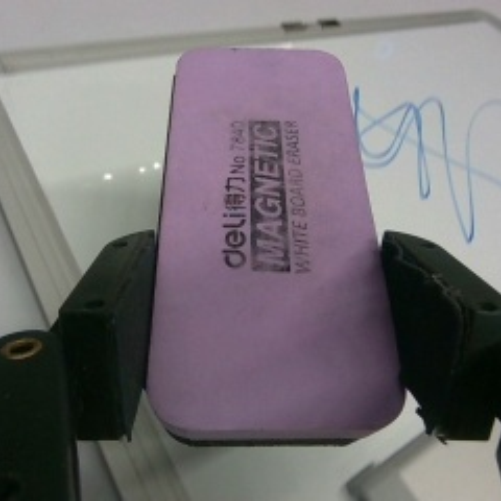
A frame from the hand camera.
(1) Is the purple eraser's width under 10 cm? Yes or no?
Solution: Yes.
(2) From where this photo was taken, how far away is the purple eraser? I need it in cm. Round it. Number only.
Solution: 9
